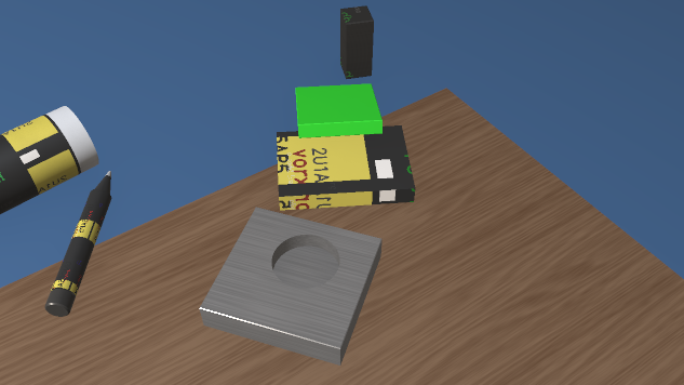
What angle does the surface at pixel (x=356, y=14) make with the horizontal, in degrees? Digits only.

0

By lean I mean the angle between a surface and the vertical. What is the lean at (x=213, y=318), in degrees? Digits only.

1

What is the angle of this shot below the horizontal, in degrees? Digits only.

46

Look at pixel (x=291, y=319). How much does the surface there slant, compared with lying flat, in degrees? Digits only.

0

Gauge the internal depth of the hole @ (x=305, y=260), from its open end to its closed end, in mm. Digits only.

12

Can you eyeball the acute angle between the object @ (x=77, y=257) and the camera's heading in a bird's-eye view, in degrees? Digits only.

2

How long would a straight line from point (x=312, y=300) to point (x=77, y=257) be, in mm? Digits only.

161

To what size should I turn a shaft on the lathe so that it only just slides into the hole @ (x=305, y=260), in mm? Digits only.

44

